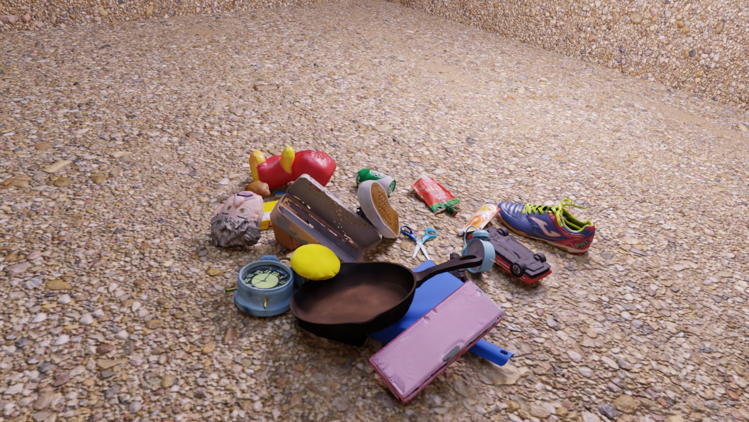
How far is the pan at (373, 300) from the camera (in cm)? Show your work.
Edge pixels: (290, 309), (481, 261)
Actual span: about 35.4 cm
Apparent span = sqrt((481 - 290)^2 + (309 - 261)^2) = 197 px
Focal length: about 540 px
Depth = focal length * actual span / apparent span = 540 * 35.4 / 197 = 97.0 cm
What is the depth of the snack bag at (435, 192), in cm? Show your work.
Edge pixels: (416, 180), (455, 213)
Actual span: about 13.4 cm
Apparent span = sqrt((455 - 416)^2 + (213 - 180)^2) = 51 px
Depth = focal length * actual span / apparent span = 540 * 13.4 / 51 = 141.9 cm
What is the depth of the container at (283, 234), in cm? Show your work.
Edge pixels: (278, 200), (294, 249)
Actual span: about 11.2 cm
Apparent span = sqrt((294 - 278)^2 + (249 - 200)^2) = 52 px
Depth = focal length * actual span / apparent span = 540 * 11.2 / 52 = 116.3 cm
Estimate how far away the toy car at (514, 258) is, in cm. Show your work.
Edge pixels: (484, 228), (551, 272)
Actual span: about 17.6 cm
Apparent span = sqrt((551 - 484)^2 + (272 - 228)^2) = 80 px
Depth = focal length * actual span / apparent span = 540 * 17.6 / 80 = 118.8 cm
